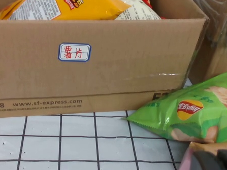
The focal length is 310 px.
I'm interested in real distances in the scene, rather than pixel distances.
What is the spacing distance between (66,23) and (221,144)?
232mm

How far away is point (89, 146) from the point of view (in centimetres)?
39.6

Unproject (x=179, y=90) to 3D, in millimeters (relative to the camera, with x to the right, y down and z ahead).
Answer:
(94, 7, 444)

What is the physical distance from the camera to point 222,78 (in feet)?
1.476

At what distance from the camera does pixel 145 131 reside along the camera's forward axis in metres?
0.428

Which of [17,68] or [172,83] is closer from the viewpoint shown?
[17,68]

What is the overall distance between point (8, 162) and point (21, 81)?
99mm

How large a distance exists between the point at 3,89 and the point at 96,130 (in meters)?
0.134

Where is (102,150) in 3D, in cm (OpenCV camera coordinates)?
(-1.4, 8.4, 39.3)

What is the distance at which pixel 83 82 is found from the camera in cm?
40.1

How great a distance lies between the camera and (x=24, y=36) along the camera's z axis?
0.333 m

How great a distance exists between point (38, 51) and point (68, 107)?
10.7 cm

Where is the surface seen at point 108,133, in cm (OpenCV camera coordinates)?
(-0.7, 6.7, 41.7)

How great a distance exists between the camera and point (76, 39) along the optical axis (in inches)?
13.89

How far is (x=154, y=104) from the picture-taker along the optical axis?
42.4 centimetres

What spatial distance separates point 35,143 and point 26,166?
0.035 metres

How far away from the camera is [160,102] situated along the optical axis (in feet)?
1.379

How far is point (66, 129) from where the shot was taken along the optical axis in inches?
16.27

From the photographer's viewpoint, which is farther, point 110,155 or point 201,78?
point 201,78

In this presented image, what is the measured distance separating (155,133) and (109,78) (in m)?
0.097
